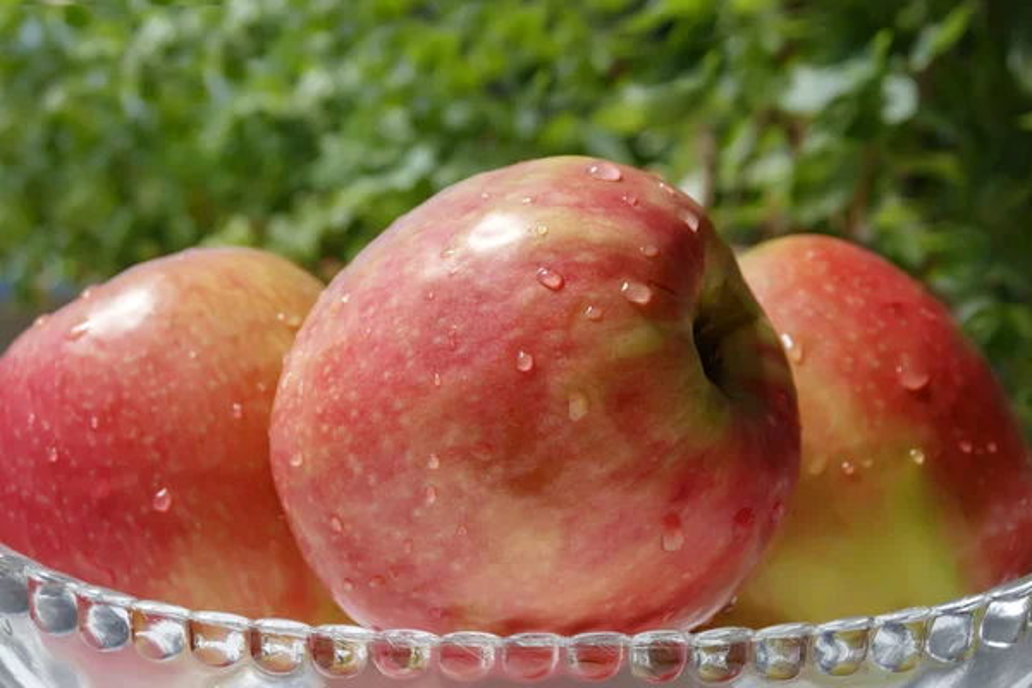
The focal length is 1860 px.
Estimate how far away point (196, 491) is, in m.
0.297
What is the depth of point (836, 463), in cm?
30.8
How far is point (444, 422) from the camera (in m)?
0.266
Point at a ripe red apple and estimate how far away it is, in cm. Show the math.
Position in the image: (535, 410)
Edges: (277, 482), (778, 348)
Span in pixels = √((778 − 277)² + (482 − 348)²) = 519 px
Real span ≈ 7.5 cm
Depth = focal length × real span ÷ span in pixels = 1860 × 7.5 ÷ 519 = 26.9 cm
